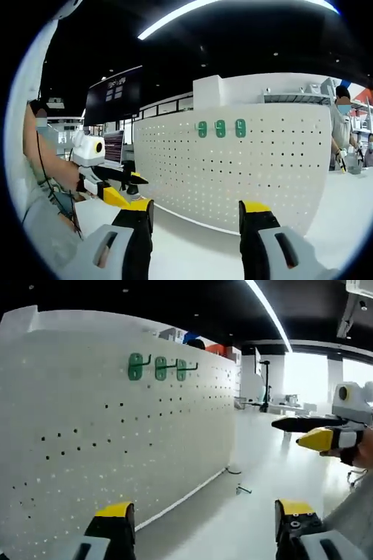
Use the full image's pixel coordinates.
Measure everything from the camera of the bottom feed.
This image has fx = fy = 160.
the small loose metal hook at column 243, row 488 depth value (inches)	15.6
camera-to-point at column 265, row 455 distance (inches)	24.2
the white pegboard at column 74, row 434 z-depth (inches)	6.9
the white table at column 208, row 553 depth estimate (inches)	8.1
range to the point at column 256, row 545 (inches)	8.1
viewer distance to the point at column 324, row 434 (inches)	4.9
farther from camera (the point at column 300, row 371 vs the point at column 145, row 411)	point at column 300, row 371
